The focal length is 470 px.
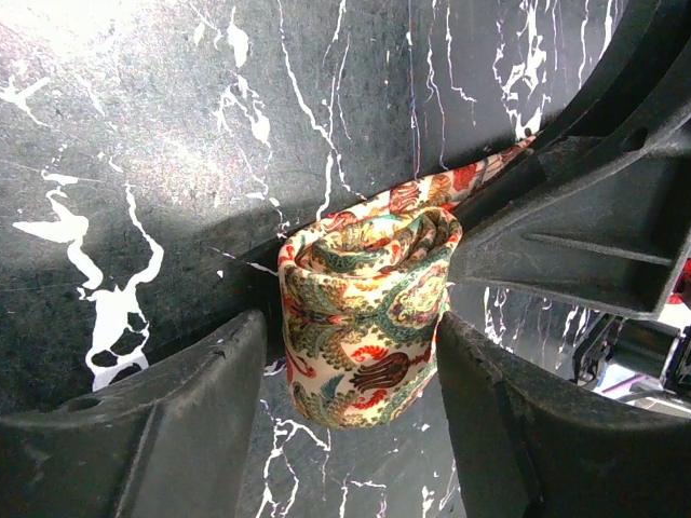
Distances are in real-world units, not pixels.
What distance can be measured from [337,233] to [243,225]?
0.105 ft

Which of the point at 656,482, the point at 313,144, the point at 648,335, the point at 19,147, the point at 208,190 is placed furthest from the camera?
the point at 648,335

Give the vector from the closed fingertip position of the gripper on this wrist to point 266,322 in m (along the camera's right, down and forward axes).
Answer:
(-0.027, 0.002, 0.005)

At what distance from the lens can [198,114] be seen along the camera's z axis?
0.388 ft

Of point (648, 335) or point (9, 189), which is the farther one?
point (648, 335)

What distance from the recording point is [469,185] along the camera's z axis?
0.658ft

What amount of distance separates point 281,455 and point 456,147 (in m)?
0.146

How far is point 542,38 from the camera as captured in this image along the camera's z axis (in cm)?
22.9

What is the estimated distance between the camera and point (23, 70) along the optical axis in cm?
9.1

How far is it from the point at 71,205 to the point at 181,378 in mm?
48

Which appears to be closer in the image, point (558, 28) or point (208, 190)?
point (208, 190)

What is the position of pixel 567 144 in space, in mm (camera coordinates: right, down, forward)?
(85, -44, 176)

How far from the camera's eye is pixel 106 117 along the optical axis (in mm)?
104

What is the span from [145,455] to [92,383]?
0.210 ft

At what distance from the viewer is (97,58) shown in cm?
9.9

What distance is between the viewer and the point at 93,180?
10.6 centimetres

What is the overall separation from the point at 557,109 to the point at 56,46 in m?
0.250

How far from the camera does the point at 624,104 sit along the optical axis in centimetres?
16.8

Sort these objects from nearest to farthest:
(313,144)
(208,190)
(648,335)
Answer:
(208,190), (313,144), (648,335)

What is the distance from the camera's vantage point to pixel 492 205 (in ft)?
0.613

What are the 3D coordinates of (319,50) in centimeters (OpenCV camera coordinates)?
(-0.8, -6.2, 13.8)

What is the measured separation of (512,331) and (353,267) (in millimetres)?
212

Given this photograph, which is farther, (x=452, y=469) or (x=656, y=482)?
(x=452, y=469)

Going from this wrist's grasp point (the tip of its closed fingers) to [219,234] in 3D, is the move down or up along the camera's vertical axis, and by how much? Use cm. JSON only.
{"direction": "up", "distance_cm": 2.6}

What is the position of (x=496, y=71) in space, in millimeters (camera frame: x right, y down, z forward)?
(68, -84, 208)

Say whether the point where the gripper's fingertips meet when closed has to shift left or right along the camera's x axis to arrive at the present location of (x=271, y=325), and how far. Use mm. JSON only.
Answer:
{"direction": "left", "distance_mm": 25}

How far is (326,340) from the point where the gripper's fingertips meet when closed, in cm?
2.2
